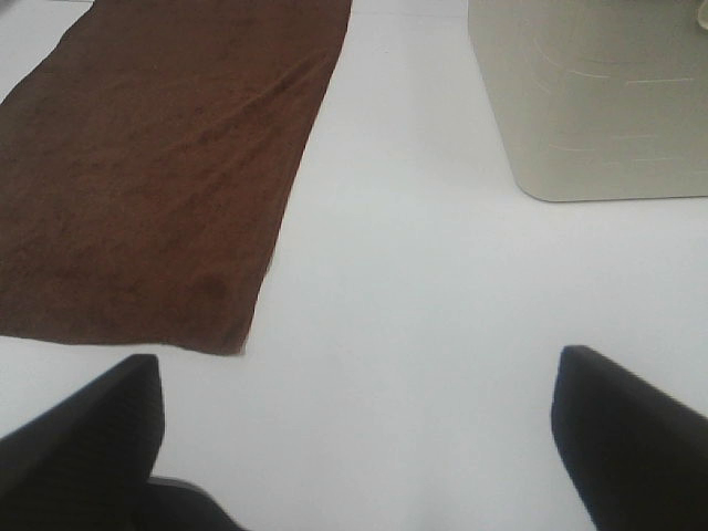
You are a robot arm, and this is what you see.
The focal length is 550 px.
Question: How big is the depth gap between the surface at (294, 252) and the surface at (448, 479)? Tell me briefly.
Answer: Roughly 109 mm.

Question: What distance separates the surface at (294, 252) from the surface at (185, 185)? Tell me briefly.
Answer: 124 mm or so.

Question: Camera-to-surface at (248, 144) range? Tell me briefly.
Answer: Roughly 516 mm.

Question: What is the depth value of the surface at (185, 185)? Answer in a sentence.
Answer: Its depth is about 481 mm.

Question: What distance separates the surface at (448, 479) from the surface at (220, 18)? Answer in a sentence.
Answer: My estimate is 562 mm.

Question: Work out how far the surface at (272, 323) is from the camera's viewpoint. Tell me briefly.
Answer: Somewhere near 396 mm.

